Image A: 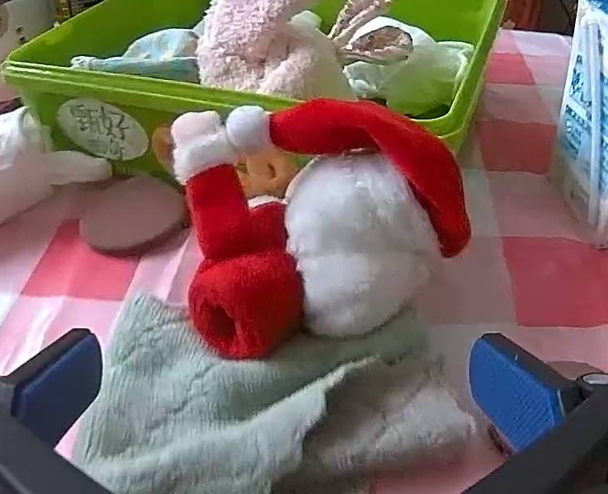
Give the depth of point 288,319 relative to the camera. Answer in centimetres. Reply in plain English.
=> It's roughly 20.8 cm from the lens.
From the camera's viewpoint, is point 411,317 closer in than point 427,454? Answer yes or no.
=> no
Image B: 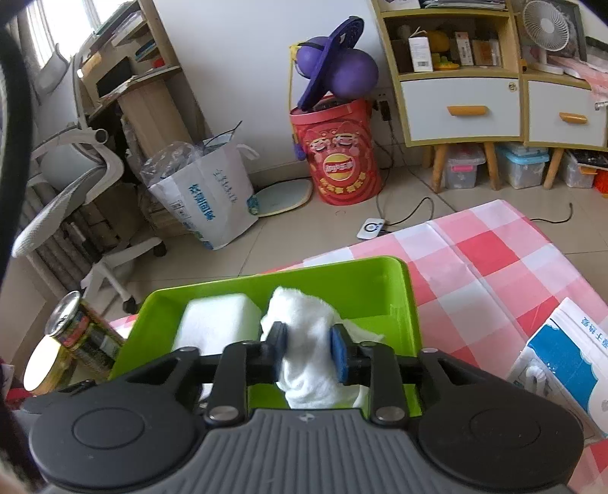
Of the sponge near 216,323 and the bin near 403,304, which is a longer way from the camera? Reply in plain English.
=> The sponge is further.
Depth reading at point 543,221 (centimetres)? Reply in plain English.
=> About 62.5 cm from the camera.
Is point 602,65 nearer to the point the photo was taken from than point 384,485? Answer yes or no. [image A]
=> no
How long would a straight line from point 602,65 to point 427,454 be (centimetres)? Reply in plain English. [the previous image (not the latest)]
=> Roughly 18.5 cm in a straight line.
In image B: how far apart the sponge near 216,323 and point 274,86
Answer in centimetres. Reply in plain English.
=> Estimated: 101.9 cm.
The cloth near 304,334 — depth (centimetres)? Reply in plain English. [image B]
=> Around 12.7 cm.
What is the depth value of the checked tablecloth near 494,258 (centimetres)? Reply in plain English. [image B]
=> 24.7 cm or so.
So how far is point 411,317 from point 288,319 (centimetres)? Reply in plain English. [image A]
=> It comes to 4.5 cm.
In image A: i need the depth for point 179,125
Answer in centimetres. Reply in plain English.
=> Point 179,125 sits about 22.1 cm away.
